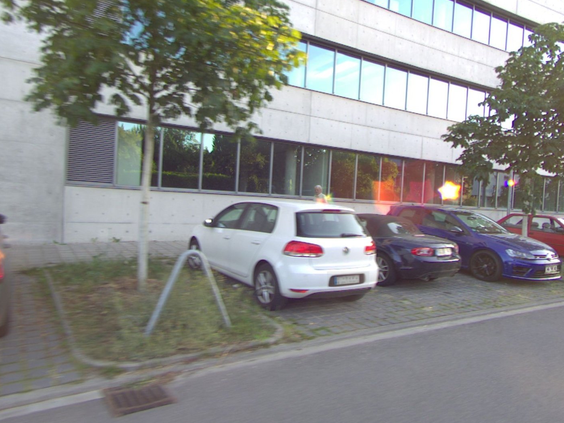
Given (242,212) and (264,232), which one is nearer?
(264,232)

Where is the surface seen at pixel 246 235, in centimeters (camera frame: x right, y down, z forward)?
(-54, 34, 587)

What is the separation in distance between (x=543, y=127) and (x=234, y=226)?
8.41 meters

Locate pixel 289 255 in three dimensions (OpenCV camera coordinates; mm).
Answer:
(84, 538, 5149)

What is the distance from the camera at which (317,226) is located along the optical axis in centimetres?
541

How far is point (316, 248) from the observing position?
527 centimetres

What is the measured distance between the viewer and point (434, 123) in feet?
56.0

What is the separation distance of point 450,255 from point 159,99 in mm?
5779

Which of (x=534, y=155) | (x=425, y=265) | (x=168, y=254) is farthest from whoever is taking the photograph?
(x=534, y=155)

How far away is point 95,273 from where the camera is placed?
6138mm

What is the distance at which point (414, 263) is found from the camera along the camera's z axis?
23.4ft

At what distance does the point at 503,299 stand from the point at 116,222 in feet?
28.8

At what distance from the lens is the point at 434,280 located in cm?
829

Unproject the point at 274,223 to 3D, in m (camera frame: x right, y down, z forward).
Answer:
(-0.11, 0.16, 5.53)

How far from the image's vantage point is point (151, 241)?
33.6ft

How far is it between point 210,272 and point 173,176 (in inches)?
949

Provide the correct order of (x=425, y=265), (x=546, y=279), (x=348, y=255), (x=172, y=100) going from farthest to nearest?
(x=546, y=279) → (x=425, y=265) → (x=348, y=255) → (x=172, y=100)

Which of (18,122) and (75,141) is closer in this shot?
(18,122)

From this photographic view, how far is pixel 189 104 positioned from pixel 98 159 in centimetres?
586

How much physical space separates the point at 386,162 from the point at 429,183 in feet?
75.0

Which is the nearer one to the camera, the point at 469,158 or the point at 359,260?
the point at 359,260

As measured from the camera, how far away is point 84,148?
393 inches

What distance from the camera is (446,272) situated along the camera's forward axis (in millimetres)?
7637
